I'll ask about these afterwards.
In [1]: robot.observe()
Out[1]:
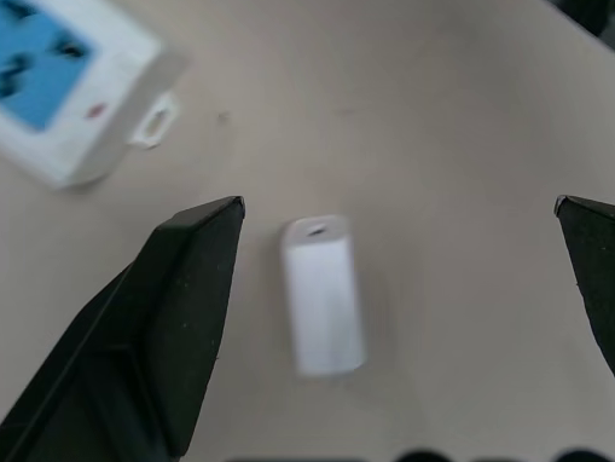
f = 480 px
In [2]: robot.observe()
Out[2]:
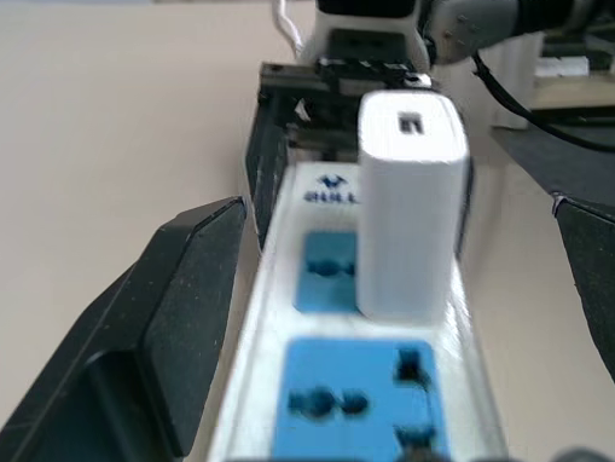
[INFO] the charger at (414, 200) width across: 2.4 cm
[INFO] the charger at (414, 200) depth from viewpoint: 10.6 cm
